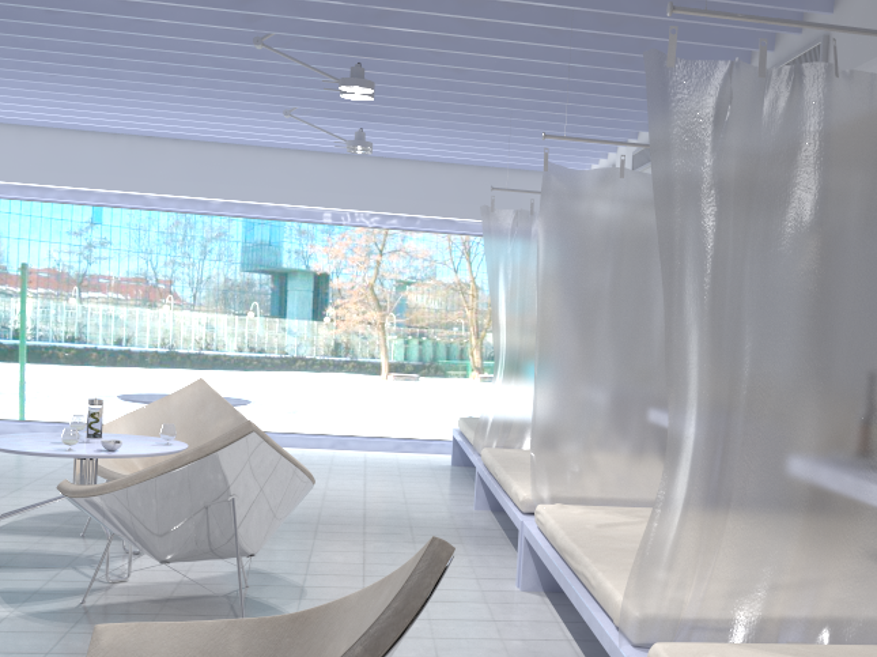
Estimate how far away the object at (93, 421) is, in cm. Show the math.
Opposite edges: (95, 397), (94, 440)
True size ≈ 18.3 cm
Size in the image = √((95 − 94)² + (440 − 397)²) = 43 px
Focal length ≈ 1210 px
Depth = focal length × true size / size in the image = 1210 × 18.3 / 43 = 515.0 cm
